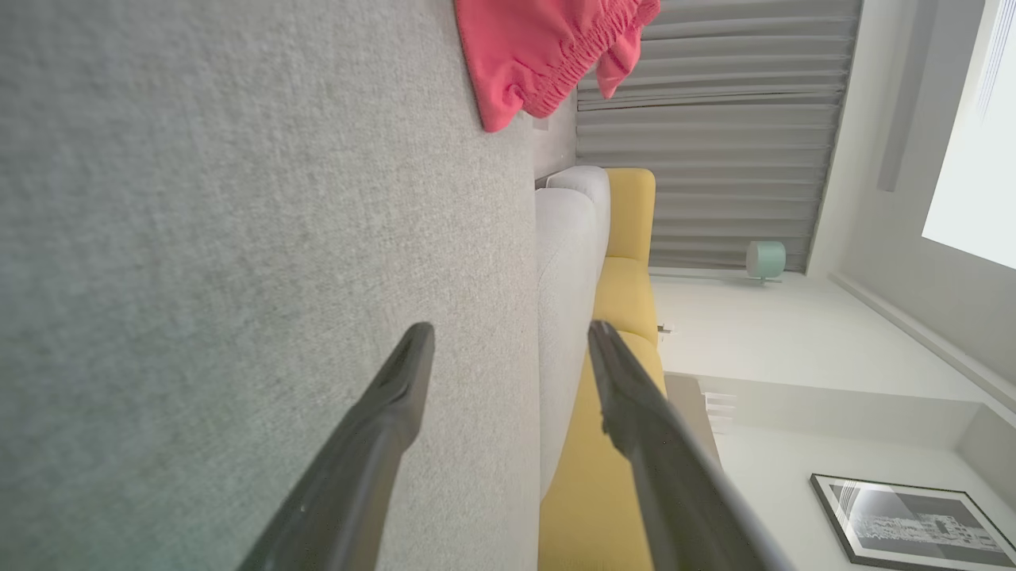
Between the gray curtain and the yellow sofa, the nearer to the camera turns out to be the yellow sofa.
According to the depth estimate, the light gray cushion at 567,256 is 0.87 meters from the camera.
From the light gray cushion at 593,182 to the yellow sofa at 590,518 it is 1.47 meters.
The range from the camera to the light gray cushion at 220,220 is 0.09 meters.
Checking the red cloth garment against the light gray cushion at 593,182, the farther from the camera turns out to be the light gray cushion.
